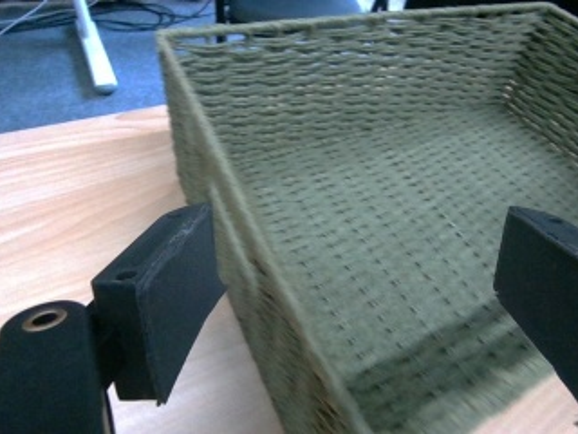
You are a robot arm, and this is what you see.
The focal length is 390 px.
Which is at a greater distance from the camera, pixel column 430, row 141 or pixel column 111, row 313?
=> Pixel column 430, row 141.
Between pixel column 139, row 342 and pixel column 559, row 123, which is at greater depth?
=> Pixel column 559, row 123.
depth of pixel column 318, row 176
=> 343 millimetres.
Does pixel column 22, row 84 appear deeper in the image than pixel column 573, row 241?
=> Yes.
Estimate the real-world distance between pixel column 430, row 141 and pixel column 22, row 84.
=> 1513 millimetres.
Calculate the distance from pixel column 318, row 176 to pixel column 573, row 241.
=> 272 millimetres.
